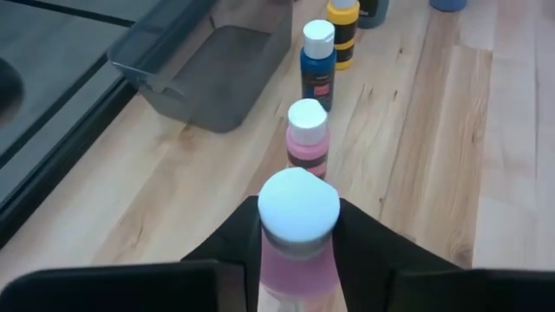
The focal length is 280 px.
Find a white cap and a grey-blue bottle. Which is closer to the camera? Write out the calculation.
White cap: pixel (318, 30), depth ≈ 23.5 cm
Grey-blue bottle: pixel (367, 22), depth ≈ 37.6 cm
Comparison: 23.5 < 37.6
Closer to the camera: white cap
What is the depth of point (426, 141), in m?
0.28
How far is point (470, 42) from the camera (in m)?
0.35
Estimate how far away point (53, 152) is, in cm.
30.6
